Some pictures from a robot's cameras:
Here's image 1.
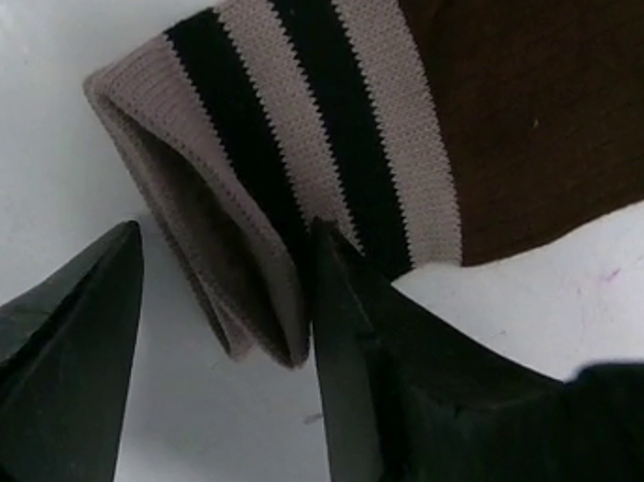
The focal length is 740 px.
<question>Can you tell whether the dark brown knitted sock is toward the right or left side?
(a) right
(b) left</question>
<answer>a</answer>
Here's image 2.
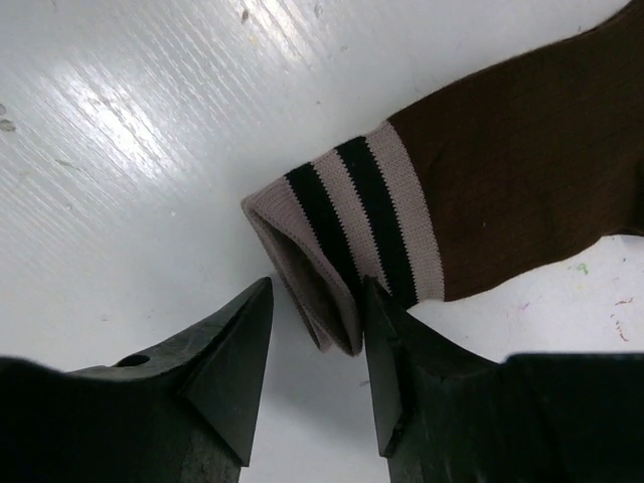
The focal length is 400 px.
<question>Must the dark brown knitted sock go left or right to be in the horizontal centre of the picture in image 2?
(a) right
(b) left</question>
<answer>b</answer>
